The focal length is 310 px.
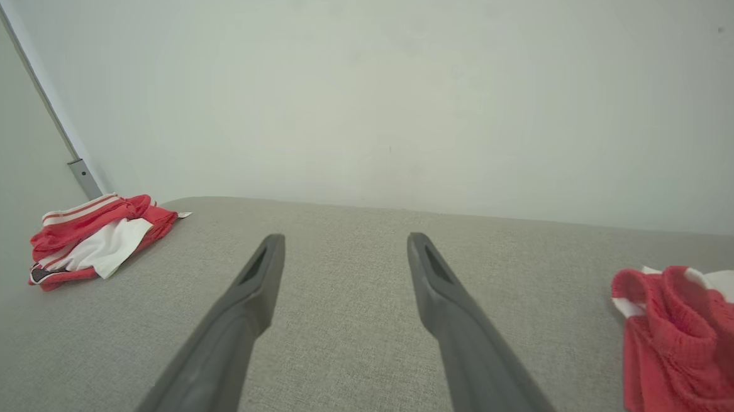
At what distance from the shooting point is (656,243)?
0.324m

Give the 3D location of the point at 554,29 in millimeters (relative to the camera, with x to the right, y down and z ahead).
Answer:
(250, -236, 413)

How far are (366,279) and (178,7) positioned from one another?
2.176 feet

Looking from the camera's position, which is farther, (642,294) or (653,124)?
(653,124)

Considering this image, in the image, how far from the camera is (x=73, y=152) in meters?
0.900

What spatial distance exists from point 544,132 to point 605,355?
14.00 inches

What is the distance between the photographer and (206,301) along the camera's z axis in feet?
0.954

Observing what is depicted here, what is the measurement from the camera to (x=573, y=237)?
13.46 inches

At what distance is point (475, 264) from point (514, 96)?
0.295 meters

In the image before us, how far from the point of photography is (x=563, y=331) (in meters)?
0.228

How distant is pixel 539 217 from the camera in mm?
533

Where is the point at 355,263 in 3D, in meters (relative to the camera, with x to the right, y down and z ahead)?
(-0.013, 0.060, 0.319)

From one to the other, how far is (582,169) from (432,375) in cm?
42.8

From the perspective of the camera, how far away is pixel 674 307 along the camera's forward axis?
0.619 ft

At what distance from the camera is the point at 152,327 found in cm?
27.1

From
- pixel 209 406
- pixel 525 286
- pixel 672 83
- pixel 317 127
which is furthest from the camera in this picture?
pixel 317 127

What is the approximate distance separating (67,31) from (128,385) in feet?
3.094

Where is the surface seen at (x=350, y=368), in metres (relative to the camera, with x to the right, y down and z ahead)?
(-0.012, 0.116, 0.218)

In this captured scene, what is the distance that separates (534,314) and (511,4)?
1.322ft

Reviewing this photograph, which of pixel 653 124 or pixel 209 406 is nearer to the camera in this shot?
pixel 209 406

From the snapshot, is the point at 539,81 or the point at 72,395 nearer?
the point at 72,395

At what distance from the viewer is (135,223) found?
1.298ft

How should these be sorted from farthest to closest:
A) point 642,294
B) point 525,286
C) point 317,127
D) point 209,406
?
point 317,127 > point 525,286 > point 642,294 > point 209,406
